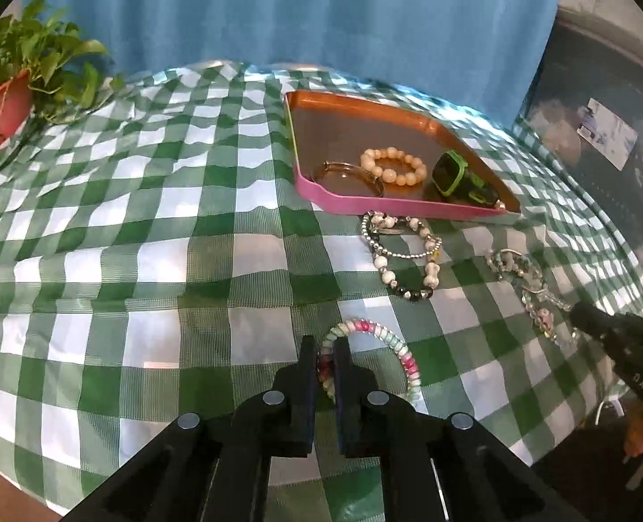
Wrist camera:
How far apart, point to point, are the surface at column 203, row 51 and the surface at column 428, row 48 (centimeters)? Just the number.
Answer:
45.8
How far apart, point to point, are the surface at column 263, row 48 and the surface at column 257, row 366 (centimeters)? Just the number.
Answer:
54.4
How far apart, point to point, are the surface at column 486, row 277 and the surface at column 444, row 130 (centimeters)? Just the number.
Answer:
29.8
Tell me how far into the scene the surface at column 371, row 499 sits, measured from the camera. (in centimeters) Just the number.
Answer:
8.4
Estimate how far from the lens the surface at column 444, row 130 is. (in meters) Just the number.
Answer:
0.372
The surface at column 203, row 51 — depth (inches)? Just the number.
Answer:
15.9
